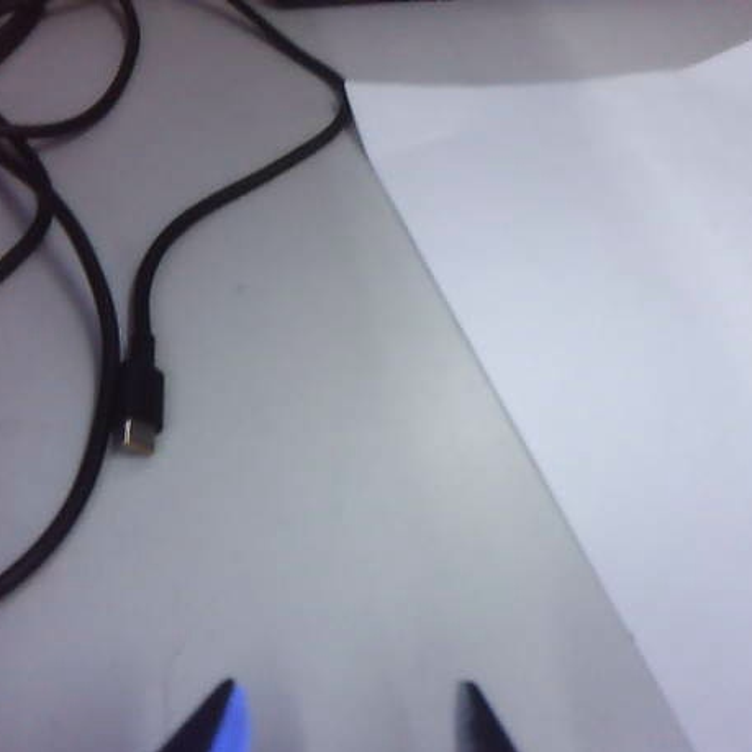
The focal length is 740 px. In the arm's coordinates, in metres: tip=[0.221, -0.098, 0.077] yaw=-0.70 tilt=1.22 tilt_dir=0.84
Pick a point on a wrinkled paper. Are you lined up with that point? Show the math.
Wrinkled paper: at (669, 361)
Where the gripper would land if lowered straight down: below the picture
Error right in the picture ≈ 0.085 m
Error up in the picture ≈ 0.117 m
Picture right, in the arm's axes = (cos(yaw), sin(yaw)) = (cos(-0.70), sin(-0.70)) = (0.765, -0.644)
Picture up, in the arm's axes = (-sin(yaw), cos(yaw)) = (0.644, 0.765)
Move = error right * picture right + error up * picture up = 0.085 * (0.765, -0.644) + 0.117 * (0.644, 0.765) = (0.140, 0.035) m
Target = tip + move = (0.221, -0.098) + (0.140, 0.035) = (0.361, -0.063) m
Length of the move = sqrt(0.140^2 + 0.035^2) = 0.144 m
Lined up (within 0.02 m)? 0.144 >= 0.02, so no
